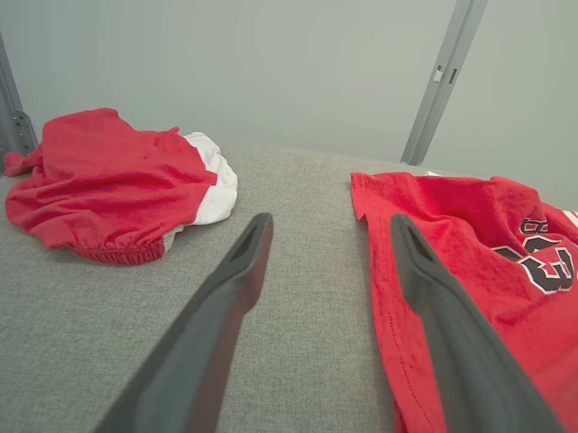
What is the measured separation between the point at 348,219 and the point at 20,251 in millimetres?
280

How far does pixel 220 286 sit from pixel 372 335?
168 millimetres

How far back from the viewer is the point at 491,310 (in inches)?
8.45

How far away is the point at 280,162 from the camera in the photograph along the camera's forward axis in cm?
40.6

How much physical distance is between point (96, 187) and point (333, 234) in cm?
21.2

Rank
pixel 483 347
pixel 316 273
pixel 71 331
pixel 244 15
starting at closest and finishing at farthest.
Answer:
pixel 483 347, pixel 71 331, pixel 316 273, pixel 244 15

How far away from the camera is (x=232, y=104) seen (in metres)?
0.73

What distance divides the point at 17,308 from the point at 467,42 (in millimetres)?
873

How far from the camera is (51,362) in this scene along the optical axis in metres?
0.18

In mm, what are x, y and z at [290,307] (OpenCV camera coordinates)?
(2, 67, 220)

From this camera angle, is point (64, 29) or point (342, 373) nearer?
point (342, 373)

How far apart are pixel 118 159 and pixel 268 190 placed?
0.14 meters

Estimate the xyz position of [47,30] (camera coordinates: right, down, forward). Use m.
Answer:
(-0.516, -0.399, 0.640)

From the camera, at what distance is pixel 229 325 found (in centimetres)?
7.4

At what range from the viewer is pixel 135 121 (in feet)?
2.47

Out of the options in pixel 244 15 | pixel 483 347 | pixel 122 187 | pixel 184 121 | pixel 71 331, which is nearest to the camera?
pixel 483 347

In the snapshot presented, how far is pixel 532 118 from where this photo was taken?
72.4 centimetres

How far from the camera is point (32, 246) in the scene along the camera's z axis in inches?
9.67

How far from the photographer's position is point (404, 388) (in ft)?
0.55

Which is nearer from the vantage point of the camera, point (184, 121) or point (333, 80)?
point (333, 80)

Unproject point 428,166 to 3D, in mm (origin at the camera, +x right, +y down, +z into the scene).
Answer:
(413, -149, 823)

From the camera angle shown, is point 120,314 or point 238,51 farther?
point 238,51

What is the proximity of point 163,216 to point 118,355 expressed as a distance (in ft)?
0.33
